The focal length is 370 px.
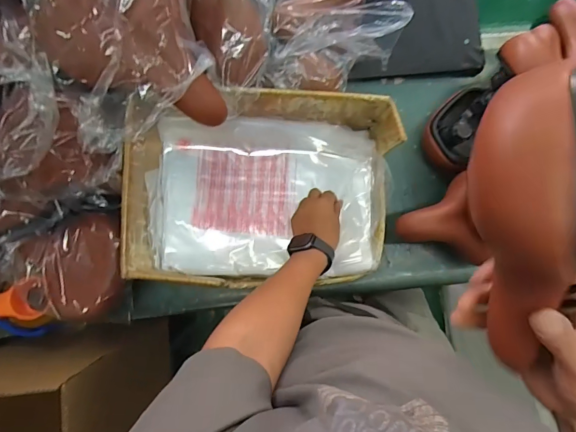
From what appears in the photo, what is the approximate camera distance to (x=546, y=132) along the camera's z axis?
0.207 meters

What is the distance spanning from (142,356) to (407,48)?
2.763 ft

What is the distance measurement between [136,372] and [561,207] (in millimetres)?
735

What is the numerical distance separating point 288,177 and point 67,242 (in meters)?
0.402

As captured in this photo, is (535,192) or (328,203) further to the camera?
(328,203)

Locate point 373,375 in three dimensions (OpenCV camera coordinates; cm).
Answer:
(7.4, 13.8, 31.9)

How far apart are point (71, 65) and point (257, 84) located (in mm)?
249

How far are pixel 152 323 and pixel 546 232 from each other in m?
0.737

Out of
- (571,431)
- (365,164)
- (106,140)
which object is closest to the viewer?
(571,431)

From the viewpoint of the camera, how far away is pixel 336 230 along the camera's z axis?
63.8 centimetres

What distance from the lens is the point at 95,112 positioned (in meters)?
0.521

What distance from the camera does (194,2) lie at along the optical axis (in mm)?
511

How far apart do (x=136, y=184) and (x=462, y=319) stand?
47.8cm

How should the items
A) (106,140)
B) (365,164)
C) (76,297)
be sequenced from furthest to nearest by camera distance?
(365,164)
(76,297)
(106,140)

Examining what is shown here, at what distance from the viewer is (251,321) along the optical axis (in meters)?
0.425

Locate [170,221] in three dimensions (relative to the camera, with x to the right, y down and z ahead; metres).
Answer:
(-0.218, 0.010, 0.683)

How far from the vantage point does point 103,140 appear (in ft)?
1.760

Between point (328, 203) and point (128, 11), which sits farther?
point (328, 203)

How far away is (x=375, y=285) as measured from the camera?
747mm

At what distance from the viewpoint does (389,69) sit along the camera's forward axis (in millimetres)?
797

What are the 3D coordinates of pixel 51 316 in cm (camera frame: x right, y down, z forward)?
(-42.0, 17.7, 65.5)

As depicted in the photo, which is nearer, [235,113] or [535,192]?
[535,192]

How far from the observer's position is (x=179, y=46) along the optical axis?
17.39 inches
